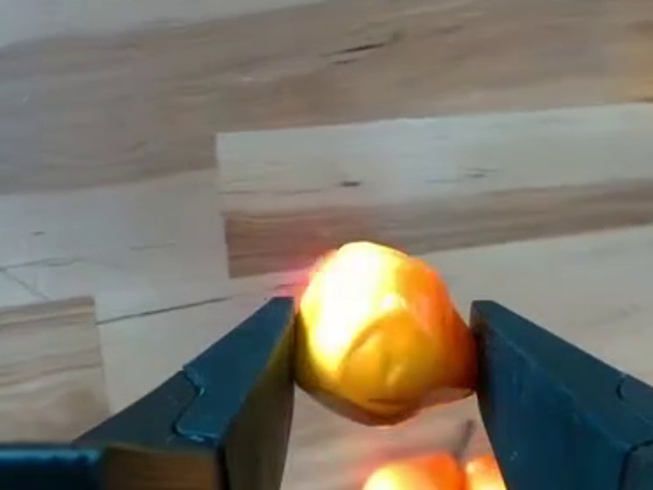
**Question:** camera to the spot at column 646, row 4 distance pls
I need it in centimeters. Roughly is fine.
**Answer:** approximately 19 centimeters

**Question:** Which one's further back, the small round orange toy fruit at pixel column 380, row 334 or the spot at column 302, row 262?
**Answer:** the spot at column 302, row 262

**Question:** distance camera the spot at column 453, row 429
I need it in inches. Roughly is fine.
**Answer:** approximately 8 inches

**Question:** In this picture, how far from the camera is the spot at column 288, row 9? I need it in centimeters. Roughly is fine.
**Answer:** approximately 17 centimeters

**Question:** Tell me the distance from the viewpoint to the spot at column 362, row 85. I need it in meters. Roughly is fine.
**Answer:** approximately 0.17 meters

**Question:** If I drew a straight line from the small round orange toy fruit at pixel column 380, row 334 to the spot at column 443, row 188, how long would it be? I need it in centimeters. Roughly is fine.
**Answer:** approximately 11 centimeters

